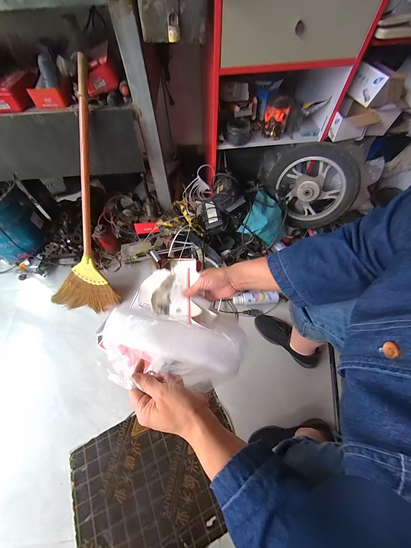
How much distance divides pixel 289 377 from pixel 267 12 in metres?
1.132

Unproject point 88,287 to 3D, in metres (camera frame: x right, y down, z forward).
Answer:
(-0.495, 0.054, 0.887)

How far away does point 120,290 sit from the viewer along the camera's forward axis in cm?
100.2

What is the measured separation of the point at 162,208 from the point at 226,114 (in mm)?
470

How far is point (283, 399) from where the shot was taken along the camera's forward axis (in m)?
0.754

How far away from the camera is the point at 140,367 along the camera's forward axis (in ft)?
1.068

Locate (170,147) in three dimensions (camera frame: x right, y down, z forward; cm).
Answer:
(-19.8, -71.5, 116.4)

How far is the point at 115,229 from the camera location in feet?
3.443

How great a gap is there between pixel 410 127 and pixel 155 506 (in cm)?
140.1

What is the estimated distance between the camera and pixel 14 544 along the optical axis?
59.6 cm

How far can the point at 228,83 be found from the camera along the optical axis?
0.748 m

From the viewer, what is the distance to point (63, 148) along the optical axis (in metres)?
0.716

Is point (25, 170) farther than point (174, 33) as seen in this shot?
Yes

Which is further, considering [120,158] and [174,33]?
[120,158]

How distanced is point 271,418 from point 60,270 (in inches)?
41.77

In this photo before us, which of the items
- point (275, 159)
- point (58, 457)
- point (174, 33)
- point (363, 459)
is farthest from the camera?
point (275, 159)

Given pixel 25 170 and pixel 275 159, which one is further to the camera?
pixel 275 159

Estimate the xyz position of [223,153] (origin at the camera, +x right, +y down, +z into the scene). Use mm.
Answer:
(72, -492, 845)

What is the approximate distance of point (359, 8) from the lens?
61.7cm

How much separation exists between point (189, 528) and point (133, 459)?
5.99 inches

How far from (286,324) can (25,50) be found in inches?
55.58

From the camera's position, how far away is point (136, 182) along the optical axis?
120.2cm

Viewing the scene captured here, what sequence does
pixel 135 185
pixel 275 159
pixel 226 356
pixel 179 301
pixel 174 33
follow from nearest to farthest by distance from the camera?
pixel 226 356, pixel 179 301, pixel 174 33, pixel 275 159, pixel 135 185
